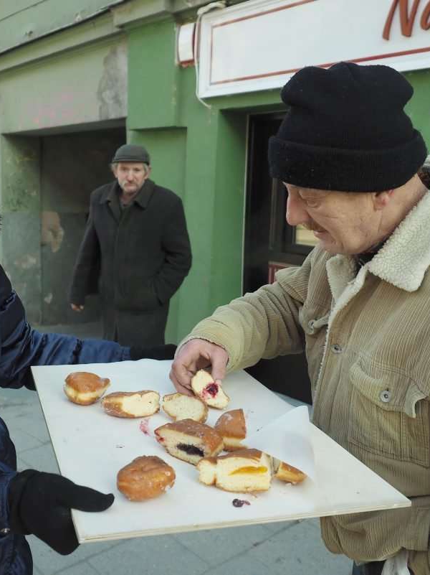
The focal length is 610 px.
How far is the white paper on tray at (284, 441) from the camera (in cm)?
138.8
